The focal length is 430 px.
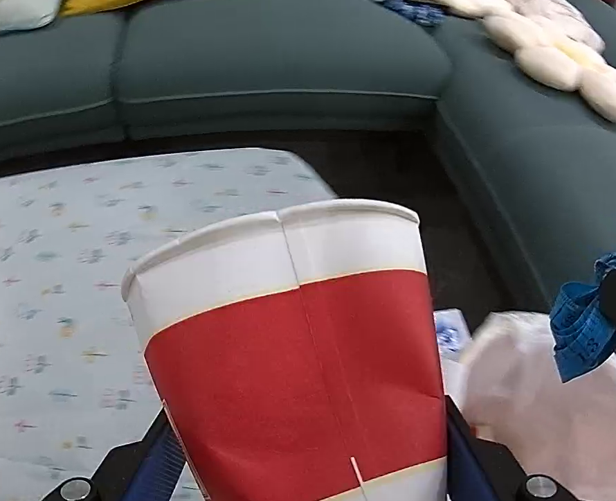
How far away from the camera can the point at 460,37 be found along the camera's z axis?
0.927 meters

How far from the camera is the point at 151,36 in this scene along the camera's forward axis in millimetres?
720

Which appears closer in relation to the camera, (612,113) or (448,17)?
(612,113)

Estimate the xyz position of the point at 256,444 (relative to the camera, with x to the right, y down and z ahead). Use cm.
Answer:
(-1.2, 4.3, 8.8)

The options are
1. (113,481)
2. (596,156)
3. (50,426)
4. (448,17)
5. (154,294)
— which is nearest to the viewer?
(113,481)

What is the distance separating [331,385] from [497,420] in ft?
1.502

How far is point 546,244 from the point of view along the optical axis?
61.5 centimetres

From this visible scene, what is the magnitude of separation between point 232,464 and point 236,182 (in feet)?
1.199

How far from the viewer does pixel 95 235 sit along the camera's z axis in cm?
36.2

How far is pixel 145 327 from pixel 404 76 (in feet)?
2.869

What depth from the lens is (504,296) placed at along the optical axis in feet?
2.968

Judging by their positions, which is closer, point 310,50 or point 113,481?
point 113,481

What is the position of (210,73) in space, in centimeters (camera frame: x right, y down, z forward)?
(-17.9, -33.1, 73.5)

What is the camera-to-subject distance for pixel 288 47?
767 mm

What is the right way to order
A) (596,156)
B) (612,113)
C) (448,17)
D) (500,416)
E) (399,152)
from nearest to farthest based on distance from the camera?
(500,416) < (596,156) < (612,113) < (448,17) < (399,152)

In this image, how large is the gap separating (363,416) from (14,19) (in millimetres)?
999

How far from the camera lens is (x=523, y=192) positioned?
0.667 m

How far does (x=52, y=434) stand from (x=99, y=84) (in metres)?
0.659

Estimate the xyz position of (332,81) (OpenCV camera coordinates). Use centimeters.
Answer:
(4.9, -34.0, 81.0)

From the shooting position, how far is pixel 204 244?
3.97 inches

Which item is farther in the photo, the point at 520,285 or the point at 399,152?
the point at 399,152

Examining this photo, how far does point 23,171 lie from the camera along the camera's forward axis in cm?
77.9

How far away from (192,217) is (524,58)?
827mm
